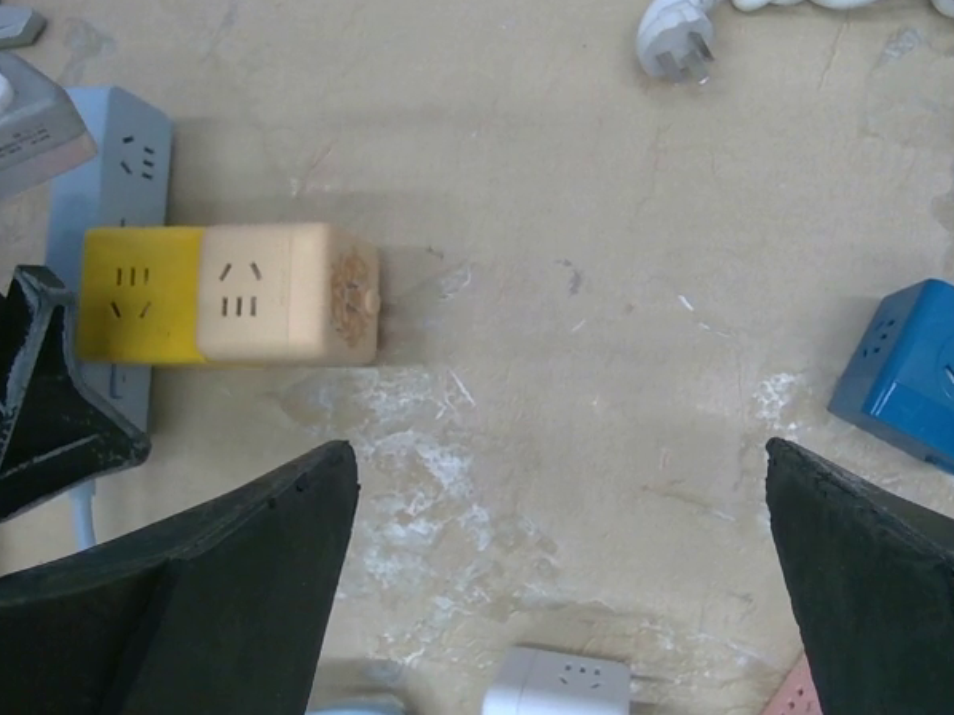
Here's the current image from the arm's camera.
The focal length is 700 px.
Q1. I need to center on the blue cube at <953, 375>. Shift left or right?
A1. Right

Q2. From the tips of the fingers, how far forward along the approach axis is the blue cube at <953, 375>?
A2. 83 mm

